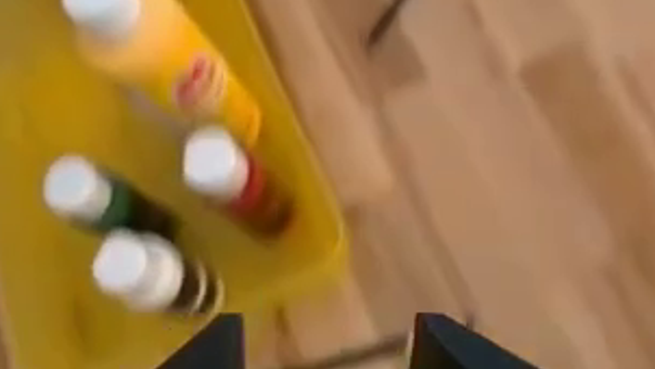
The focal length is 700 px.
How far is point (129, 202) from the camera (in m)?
0.366
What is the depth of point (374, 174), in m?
0.403
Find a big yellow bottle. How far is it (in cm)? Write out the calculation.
Pixel: (144, 44)
Edges: (133, 83), (194, 22)
Span in the image = √((194 - 133)² + (83 - 22)²) = 86 px
Actual span ≈ 4.1 cm
Distance from the camera = focal length · actual span / span in the image = 700 · 4.1 / 86 = 33.4 cm
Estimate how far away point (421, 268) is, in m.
0.382
